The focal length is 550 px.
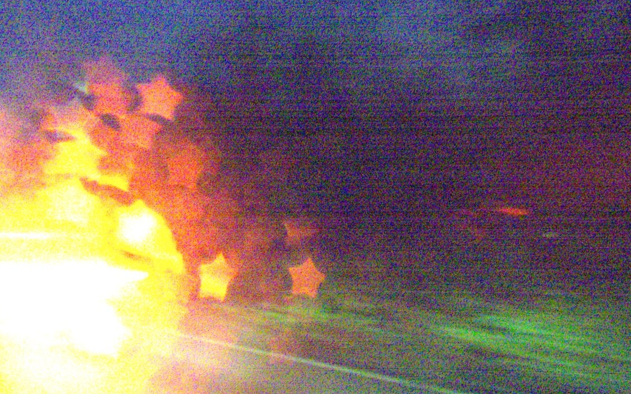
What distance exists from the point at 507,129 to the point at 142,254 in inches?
297

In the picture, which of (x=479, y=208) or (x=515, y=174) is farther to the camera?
(x=479, y=208)

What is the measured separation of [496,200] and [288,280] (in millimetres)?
4754

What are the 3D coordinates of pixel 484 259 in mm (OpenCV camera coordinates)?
(3094, 1119, 9862)

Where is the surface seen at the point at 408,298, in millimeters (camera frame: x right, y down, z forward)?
(1710, 1795, 9861)

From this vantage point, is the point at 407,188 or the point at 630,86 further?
the point at 407,188

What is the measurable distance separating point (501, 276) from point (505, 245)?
3.41 ft

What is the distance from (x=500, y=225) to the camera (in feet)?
35.3

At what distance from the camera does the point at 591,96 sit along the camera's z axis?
9403mm

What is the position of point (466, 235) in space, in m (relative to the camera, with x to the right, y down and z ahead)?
(3.00, 0.75, 10.76)

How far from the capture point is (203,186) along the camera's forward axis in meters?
18.6

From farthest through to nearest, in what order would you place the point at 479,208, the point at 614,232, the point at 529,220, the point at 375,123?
the point at 375,123, the point at 479,208, the point at 529,220, the point at 614,232

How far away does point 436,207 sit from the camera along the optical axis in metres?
12.1

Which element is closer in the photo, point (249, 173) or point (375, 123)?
point (375, 123)

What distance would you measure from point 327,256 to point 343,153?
12.4 feet

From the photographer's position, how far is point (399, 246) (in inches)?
465

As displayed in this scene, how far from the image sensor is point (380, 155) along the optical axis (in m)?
14.3

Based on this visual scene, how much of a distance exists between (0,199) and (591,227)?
54002 millimetres

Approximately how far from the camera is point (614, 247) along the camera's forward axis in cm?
887

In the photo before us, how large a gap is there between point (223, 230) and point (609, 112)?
9.92 meters

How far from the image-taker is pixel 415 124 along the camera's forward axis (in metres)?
12.7

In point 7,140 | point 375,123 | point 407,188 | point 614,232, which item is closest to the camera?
point 614,232

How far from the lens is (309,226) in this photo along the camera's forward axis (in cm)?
1398
